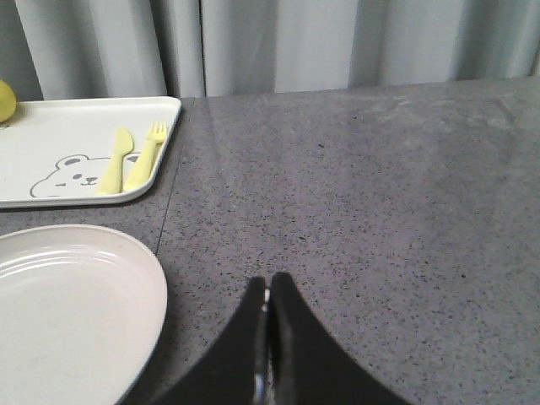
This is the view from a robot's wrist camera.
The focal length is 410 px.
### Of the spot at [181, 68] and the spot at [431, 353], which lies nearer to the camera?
the spot at [431, 353]

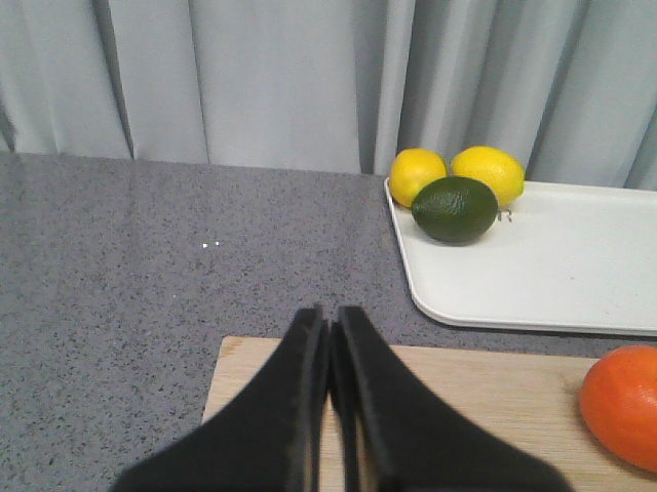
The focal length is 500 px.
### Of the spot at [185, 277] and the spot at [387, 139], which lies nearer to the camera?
the spot at [185, 277]

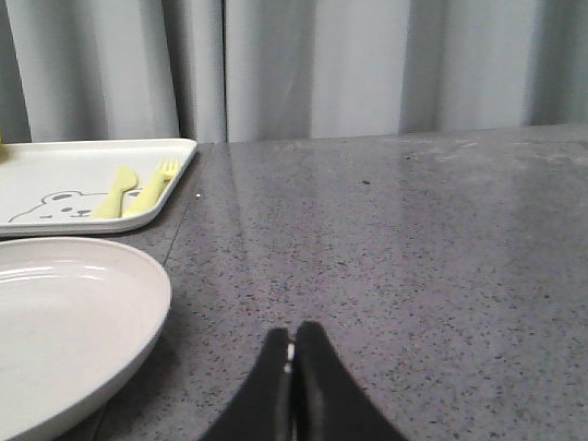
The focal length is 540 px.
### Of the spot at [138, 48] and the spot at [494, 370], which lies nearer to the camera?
the spot at [494, 370]

